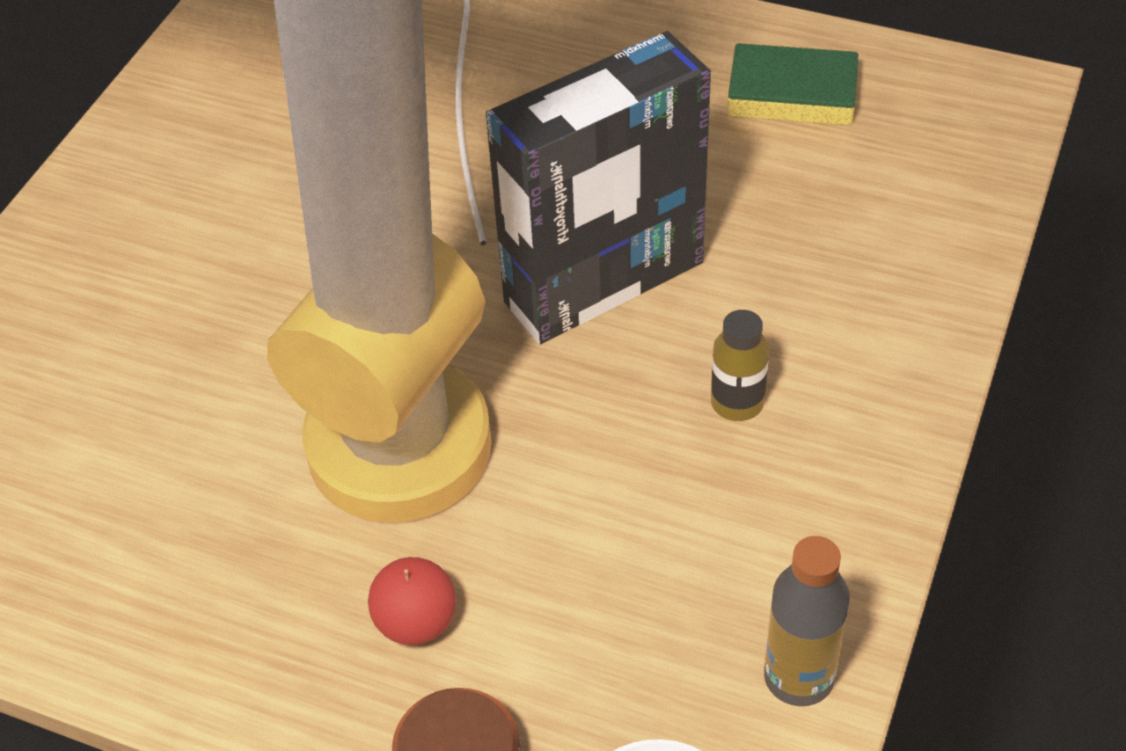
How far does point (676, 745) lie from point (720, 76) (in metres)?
0.716

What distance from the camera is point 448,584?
116.4 centimetres

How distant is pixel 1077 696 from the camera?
1861 mm

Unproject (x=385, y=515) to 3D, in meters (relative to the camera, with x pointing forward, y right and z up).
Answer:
(1.242, -0.133, -0.105)

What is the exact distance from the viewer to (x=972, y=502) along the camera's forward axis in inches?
80.03

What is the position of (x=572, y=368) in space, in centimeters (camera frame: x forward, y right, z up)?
(134.2, 0.7, 0.5)

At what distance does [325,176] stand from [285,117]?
0.567m

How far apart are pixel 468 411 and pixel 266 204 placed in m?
0.333

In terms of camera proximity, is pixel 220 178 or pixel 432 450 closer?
pixel 432 450

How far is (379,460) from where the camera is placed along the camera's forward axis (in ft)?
4.064

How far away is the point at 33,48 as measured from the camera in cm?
266.0

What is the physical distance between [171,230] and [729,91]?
51.8 cm

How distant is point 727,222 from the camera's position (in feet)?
4.728

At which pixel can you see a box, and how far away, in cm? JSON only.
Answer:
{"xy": [601, 184], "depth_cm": 126.5}

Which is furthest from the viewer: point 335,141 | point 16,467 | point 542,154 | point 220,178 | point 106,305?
point 220,178

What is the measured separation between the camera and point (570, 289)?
1332 mm

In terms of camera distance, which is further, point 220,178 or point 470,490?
point 220,178

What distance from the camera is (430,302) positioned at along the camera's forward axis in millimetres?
1145
